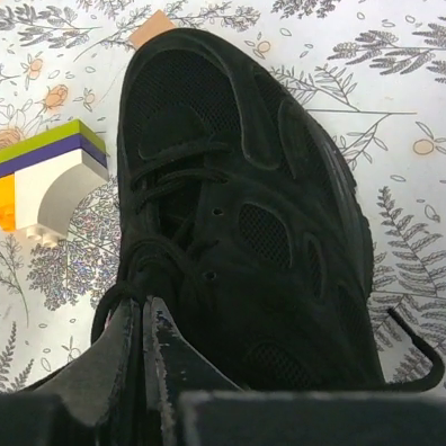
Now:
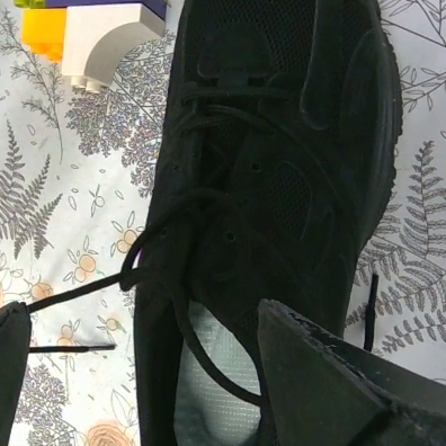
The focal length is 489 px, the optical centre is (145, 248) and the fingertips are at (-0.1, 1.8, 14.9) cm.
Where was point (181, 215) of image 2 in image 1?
[152, 268]
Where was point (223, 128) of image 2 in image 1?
[177, 196]
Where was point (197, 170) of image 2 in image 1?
[159, 231]
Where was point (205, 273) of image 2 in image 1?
[194, 316]
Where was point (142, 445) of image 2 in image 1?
out of view
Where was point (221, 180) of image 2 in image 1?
[186, 237]
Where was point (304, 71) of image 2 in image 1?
[238, 127]
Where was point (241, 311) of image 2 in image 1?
[249, 346]
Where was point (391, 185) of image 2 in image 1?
[366, 232]
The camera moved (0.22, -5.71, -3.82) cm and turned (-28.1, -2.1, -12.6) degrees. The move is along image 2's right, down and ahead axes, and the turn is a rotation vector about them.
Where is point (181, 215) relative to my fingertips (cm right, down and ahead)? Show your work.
Same point in image 1: (152, 268)
Lens distortion: small
Corrected for the turn = (152, 268) rotated by (28.1, 2.1, 12.6) degrees = (196, 18)
Shift in y = 18 − 215 = -197 px
Pixels from centre = 18 − 248 = -230 px
Depth = (focal length × move down − pixels from centre × move ahead) ÷ shift = (489 × (-5.71) − (-230) × (-3.82)) ÷ (-197) = (-2792.19 − 878.6) ÷ (-197) = -3670.79 ÷ (-197) = 18.6 cm
Right of the camera = (x − centre x) × depth ÷ focal length = (181 − 145) × 18.6 ÷ 489 = 1.4 cm
Down from the camera = (y − centre y) × depth ÷ focal length = (215 − 248) × 18.6 ÷ 489 = -1.3 cm
Offset = (right, down, depth) − fingertips = (1.4, -1.3, 18.6) − (-0.1, 1.8, 14.9) = (1.5, -3.1, 3.7) cm
If I closed now, would that point be between the fingertips? no
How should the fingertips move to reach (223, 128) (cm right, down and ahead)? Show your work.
Same point in image 1: (177, 196)
Lens distortion: small
Corrected for the turn = (177, 196) rotated by (28.1, 2.1, 12.6) degrees = (246, -69)
Shift in y = -69 − 128 = -197 px
Pixels from centre = -69 − 248 = -317 px
Depth = (focal length × move down − pixels from centre × move ahead) ÷ shift = (489 × (-5.71) − (-317) × (-3.82)) ÷ (-197) = (-2792.19 − 1210.94) ÷ (-197) = -4003.13 ÷ (-197) = 20.3 cm
Right of the camera = (x − centre x) × depth ÷ focal length = (223 − 145) × 20.3 ÷ 489 = 3.2 cm
Down from the camera = (y − centre y) × depth ÷ focal length = (128 − 248) × 20.3 ÷ 489 = -5.0 cm
Offset = (right, down, depth) − fingertips = (3.2, -5.0, 20.3) − (-0.1, 1.8, 14.9) = (3.3, -6.8, 5.4) cm
If I closed now, would that point be between the fingertips? no
